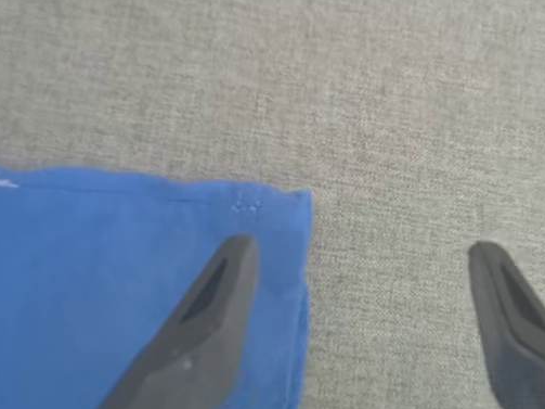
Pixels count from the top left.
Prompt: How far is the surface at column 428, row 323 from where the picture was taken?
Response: 14.6 cm.

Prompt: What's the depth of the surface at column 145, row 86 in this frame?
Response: 15.5 cm.

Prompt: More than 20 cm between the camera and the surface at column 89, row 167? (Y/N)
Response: N.

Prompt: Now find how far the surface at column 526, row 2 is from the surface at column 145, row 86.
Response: 12.5 cm.

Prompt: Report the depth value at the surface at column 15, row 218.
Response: 14.3 cm.

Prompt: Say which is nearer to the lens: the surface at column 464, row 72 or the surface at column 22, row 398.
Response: The surface at column 22, row 398.

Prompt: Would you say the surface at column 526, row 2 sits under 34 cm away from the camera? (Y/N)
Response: Y.

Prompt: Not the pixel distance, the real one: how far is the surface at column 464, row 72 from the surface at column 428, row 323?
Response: 7.8 cm.

